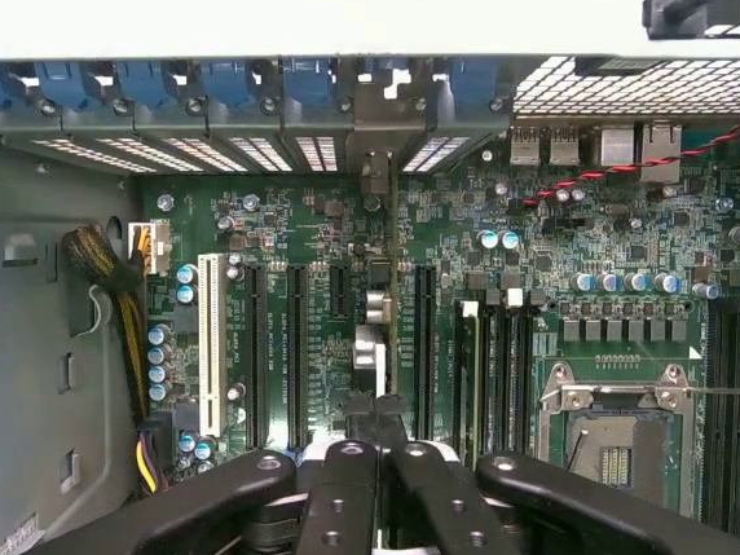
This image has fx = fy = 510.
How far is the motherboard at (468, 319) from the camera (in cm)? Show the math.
Actual size ≈ 28.1 cm
Edge pixels: (147, 295), (720, 338)
Size in the image = √((720 − 147)² + (338 − 295)²) = 575 px
Distance = focal length × actual size ÷ size in the image = 510 × 28.1 ÷ 575 = 24.9 cm
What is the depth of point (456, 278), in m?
0.248
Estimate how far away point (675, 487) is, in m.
0.250
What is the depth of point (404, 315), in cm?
24.7
